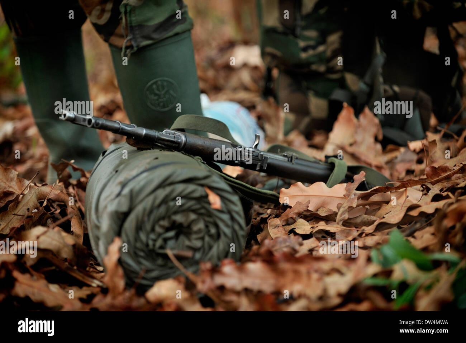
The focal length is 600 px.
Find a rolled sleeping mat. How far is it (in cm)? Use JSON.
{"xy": [161, 212], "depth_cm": 84.2}
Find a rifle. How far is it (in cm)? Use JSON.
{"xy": [217, 150], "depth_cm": 103.7}
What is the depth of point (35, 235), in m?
0.901
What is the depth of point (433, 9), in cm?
140.2
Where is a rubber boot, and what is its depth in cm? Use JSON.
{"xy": [53, 87], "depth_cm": 128.5}
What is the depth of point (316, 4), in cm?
155.6
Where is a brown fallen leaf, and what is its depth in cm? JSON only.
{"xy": [43, 291], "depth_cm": 87.3}
